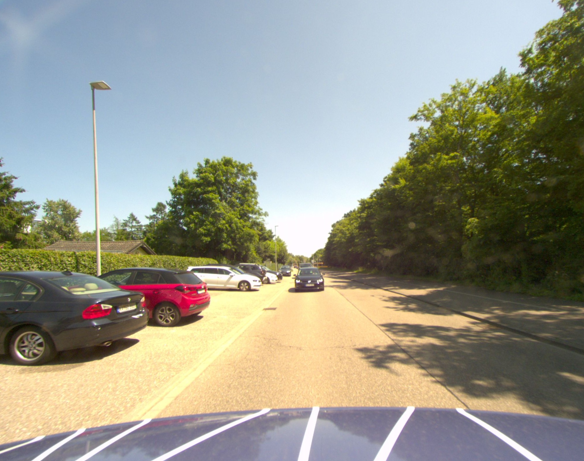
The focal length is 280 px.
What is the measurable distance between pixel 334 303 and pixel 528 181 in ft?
31.2

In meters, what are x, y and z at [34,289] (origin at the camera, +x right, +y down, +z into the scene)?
(-4.08, 0.98, 4.78)

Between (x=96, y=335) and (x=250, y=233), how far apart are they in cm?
2832

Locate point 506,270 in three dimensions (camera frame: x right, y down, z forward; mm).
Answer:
(11381, 2072, 13722)

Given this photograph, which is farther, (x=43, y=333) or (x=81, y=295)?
(x=81, y=295)

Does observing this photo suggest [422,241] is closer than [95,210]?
No

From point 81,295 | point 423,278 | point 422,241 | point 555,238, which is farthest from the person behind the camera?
point 422,241

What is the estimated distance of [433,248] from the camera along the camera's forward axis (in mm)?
23304

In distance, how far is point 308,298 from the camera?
45.6 feet

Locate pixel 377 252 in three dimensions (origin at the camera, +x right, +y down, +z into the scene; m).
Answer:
(15.01, 3.97, 47.59)

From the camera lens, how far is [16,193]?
23171 mm

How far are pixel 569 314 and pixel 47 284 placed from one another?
11.8 m

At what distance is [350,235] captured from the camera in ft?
181

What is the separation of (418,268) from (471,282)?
12.6 m

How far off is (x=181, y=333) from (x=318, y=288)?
10.9m

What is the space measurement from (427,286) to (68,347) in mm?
15971

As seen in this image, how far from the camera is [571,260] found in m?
11.1

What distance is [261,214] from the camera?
113ft

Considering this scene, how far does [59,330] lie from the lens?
4.35 meters

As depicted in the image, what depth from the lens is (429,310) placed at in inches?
347

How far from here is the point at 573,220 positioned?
9.45 meters

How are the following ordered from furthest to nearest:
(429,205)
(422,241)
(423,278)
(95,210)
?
(422,241) > (429,205) > (423,278) > (95,210)

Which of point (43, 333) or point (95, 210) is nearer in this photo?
point (43, 333)
